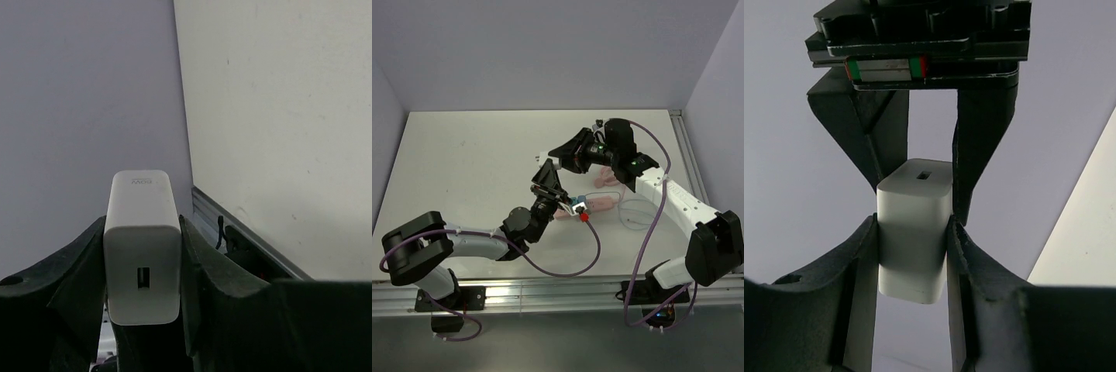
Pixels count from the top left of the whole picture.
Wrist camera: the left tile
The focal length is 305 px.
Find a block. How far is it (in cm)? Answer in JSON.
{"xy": [141, 259], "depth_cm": 11.9}
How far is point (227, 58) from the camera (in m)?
0.523
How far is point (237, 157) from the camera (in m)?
0.574
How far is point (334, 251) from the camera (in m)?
0.393
